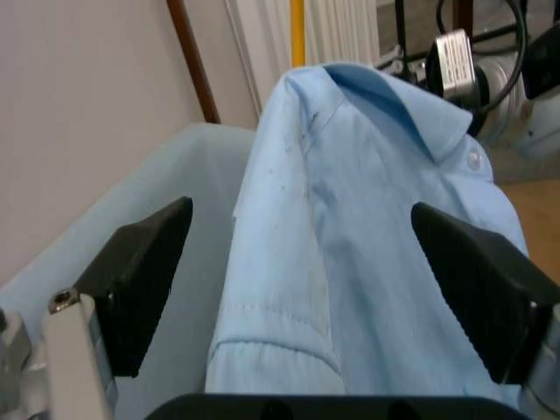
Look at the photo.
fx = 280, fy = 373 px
(1) Report the depth value at the surface at x=277, y=73.
Solution: About 1.178 meters from the camera.
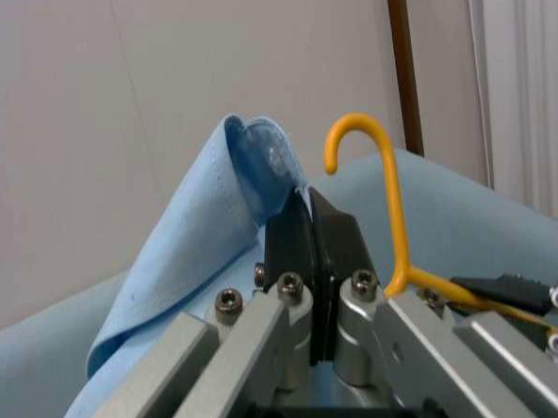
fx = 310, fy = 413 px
(2) Report the depth value at the surface at x=174, y=57.
Solution: About 0.623 meters from the camera.
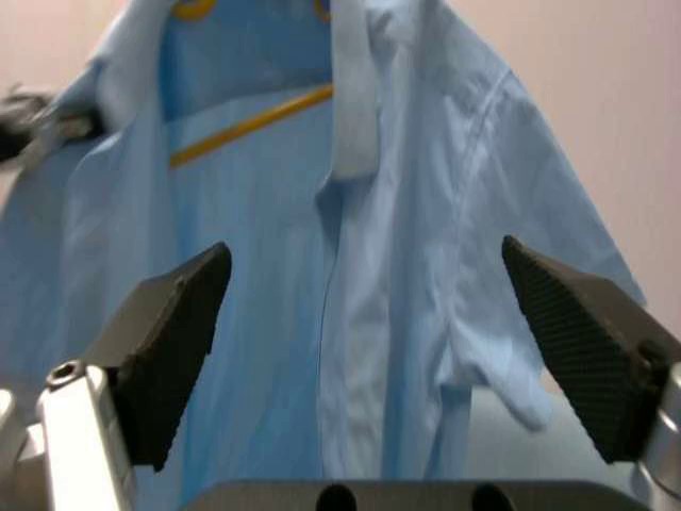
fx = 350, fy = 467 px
(3) Report the depth value at the surface at x=679, y=131.
Solution: About 0.493 meters from the camera.
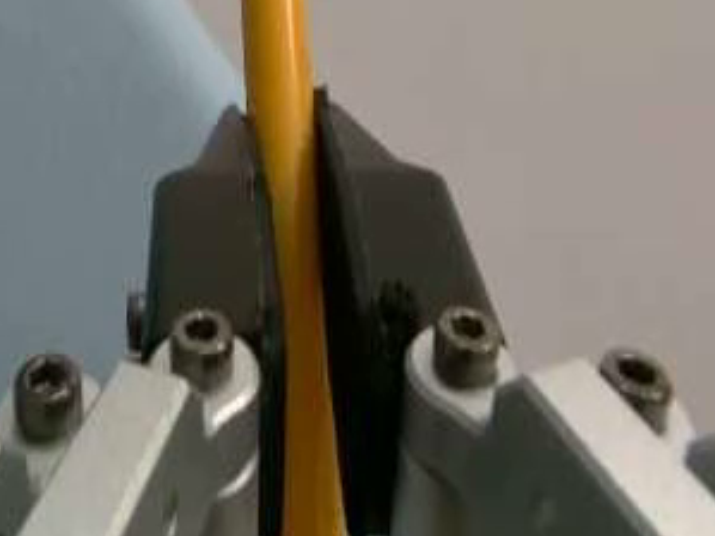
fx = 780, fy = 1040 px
(4) Report the depth value at the orange rod seen at x=280, y=163.
Solution: About 0.126 meters from the camera.
